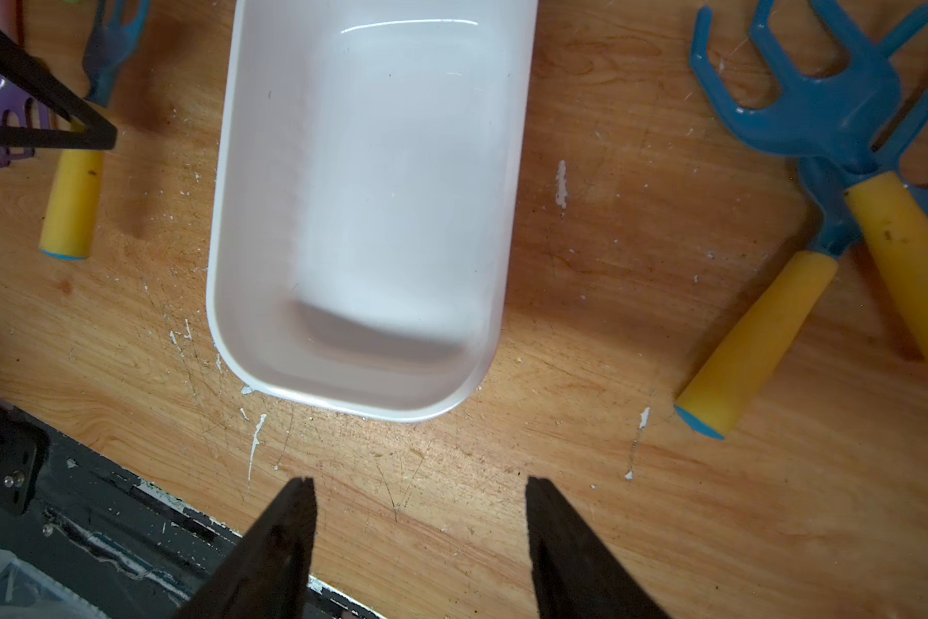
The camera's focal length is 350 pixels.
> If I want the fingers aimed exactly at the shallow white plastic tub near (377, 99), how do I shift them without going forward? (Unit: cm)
3.7 cm left, 9.8 cm up.
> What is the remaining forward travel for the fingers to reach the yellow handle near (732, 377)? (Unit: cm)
8.5 cm.
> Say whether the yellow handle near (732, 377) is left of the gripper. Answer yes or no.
No.
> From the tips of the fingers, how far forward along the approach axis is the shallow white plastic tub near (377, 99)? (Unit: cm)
21.5 cm.
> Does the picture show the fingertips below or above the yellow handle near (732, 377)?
Below.
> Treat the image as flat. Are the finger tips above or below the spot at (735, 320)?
Below.
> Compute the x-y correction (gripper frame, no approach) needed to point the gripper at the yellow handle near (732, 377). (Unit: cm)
15.9 cm right, 2.6 cm down.
